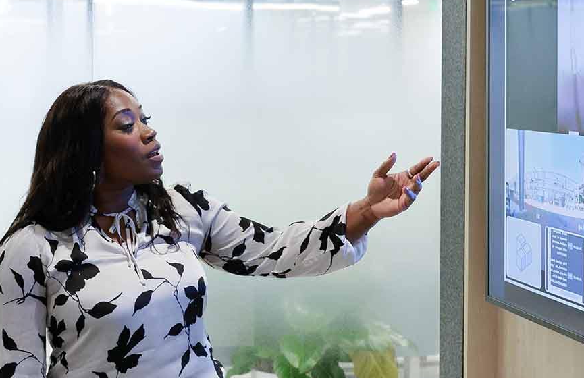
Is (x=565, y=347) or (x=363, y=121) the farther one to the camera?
(x=363, y=121)

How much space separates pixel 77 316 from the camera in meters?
1.79

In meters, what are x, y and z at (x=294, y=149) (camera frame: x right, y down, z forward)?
(0.01, -0.13, 3.36)

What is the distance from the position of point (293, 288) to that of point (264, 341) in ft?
0.68

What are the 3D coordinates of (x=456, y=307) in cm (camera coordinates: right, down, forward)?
(39, 28, 237)

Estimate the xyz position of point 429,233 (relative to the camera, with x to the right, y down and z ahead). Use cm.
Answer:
(48, 15, 352)

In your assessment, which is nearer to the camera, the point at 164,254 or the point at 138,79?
the point at 164,254

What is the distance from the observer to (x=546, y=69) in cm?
187

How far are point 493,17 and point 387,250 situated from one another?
5.01ft

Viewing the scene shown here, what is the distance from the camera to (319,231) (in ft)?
6.89

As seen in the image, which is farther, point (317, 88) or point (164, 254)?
point (317, 88)

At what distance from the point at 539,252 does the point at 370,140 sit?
153 centimetres

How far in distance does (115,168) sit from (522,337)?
941mm

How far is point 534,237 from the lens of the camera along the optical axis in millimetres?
1943

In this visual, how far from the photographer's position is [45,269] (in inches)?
71.3

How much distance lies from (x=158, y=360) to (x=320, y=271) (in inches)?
17.6

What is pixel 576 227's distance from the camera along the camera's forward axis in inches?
70.8

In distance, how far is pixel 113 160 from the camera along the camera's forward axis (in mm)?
1898

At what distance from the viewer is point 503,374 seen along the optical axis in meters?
2.24

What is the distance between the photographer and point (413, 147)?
3.45m

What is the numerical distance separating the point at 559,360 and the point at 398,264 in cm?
148
